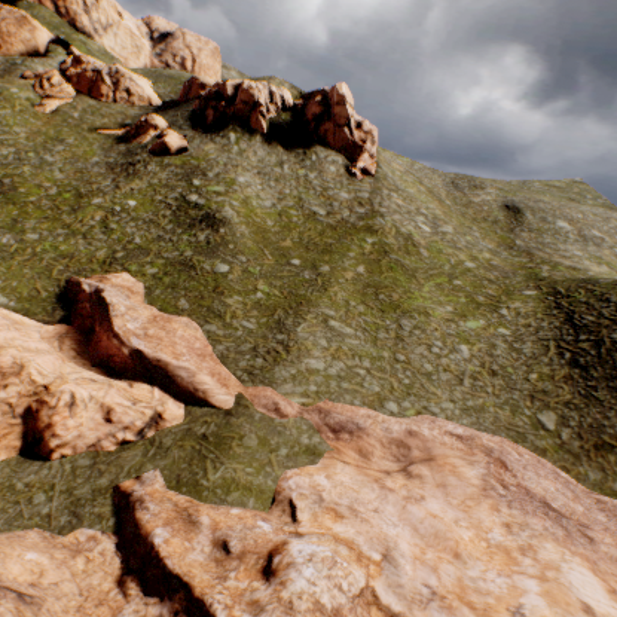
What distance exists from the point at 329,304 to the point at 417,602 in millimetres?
23644

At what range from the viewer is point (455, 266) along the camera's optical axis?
1837 inches

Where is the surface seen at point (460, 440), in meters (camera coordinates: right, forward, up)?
(8.54, 25.93, -7.47)

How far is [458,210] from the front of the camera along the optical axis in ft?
216

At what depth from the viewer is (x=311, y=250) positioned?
146 feet

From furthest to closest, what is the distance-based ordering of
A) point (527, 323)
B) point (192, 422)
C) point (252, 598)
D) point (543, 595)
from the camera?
point (527, 323) → point (192, 422) → point (543, 595) → point (252, 598)

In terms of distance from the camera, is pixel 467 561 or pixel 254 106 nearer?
pixel 467 561

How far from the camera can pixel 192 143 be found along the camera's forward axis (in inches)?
2296

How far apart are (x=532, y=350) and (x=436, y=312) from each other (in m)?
7.72

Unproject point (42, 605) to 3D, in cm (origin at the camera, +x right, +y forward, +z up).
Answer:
(-891, 1525, -998)

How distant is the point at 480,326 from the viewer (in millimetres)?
37433

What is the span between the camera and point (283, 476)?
2314cm

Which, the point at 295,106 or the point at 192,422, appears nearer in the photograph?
the point at 192,422

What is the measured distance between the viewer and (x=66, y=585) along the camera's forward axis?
17.0 metres

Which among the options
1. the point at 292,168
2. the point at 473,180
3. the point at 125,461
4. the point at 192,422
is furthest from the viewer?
the point at 473,180

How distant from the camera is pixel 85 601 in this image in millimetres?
16512

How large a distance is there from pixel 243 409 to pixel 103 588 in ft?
37.3

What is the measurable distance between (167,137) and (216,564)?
4947cm

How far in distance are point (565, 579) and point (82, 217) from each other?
150ft

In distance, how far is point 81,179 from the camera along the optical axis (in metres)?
51.6

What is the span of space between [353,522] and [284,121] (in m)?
54.2

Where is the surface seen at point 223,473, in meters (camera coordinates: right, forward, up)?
(-4.14, 22.78, -8.14)

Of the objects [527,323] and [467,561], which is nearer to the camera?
[467,561]
